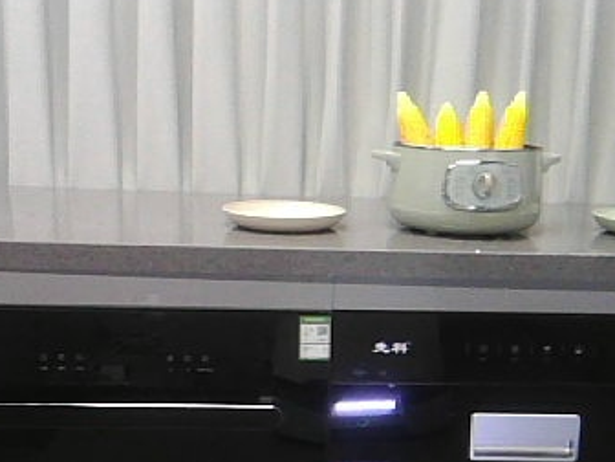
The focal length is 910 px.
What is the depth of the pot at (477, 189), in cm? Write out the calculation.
Physical size ≈ 22.6 cm
Opposite edges: (392, 188), (540, 190)
Apparent size = √((540 − 392)² + (190 − 188)²) = 148 px
Depth = focal length × physical size ÷ apparent size = 910 × 22.6 ÷ 148 = 139.0 cm
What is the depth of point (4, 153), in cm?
184.6
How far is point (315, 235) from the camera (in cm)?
136.8
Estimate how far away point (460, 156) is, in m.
1.331
